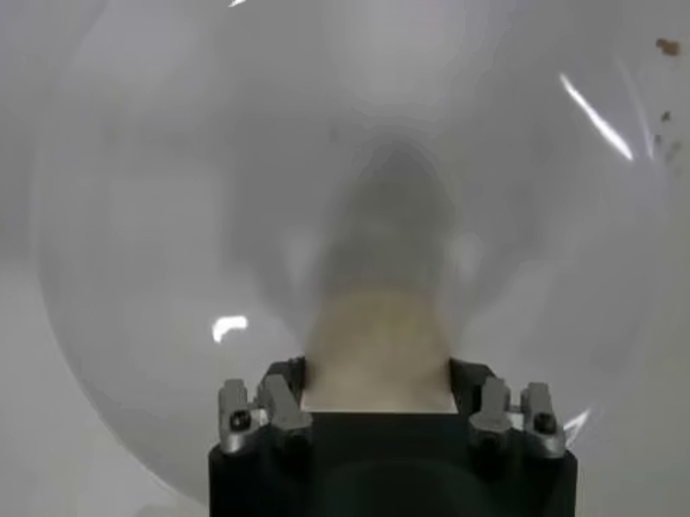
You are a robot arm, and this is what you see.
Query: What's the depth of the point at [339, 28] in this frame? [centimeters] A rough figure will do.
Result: approximately 24 cm
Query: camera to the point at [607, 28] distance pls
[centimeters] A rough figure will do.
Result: approximately 26 cm
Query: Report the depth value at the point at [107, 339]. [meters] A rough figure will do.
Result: approximately 0.24 m
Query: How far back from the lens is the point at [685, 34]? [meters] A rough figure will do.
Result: approximately 0.26 m
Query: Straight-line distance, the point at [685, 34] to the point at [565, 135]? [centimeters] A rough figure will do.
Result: approximately 10 cm
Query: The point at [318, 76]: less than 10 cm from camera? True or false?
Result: false
